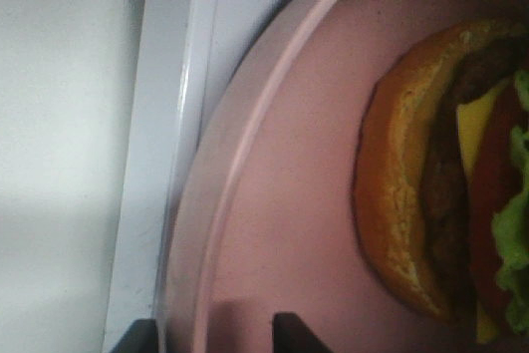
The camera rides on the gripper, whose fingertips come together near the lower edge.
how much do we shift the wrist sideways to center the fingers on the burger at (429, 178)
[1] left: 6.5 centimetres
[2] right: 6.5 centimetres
[2]
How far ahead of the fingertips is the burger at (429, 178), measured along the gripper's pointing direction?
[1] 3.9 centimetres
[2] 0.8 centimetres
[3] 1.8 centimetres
[1]
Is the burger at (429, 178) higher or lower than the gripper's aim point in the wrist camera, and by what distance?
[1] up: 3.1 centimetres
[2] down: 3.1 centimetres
[1]
